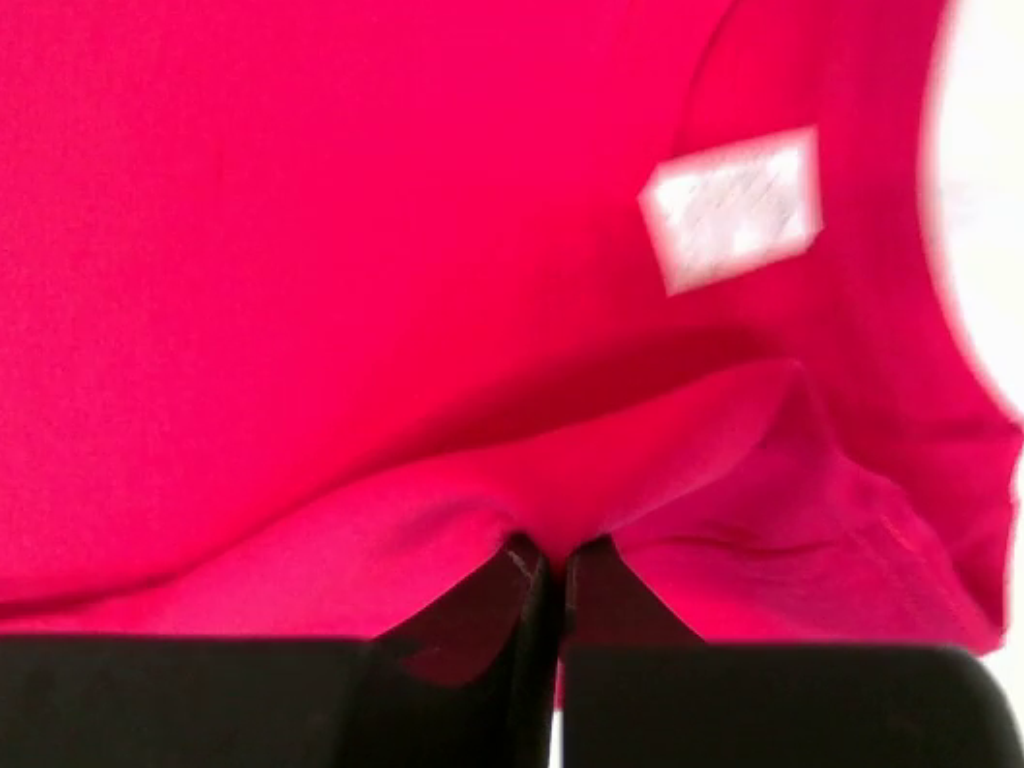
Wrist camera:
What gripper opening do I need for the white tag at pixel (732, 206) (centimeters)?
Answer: about 3.1 centimeters
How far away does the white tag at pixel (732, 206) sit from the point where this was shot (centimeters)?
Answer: about 18.8 centimeters
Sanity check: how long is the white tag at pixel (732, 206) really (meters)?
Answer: about 0.044 meters
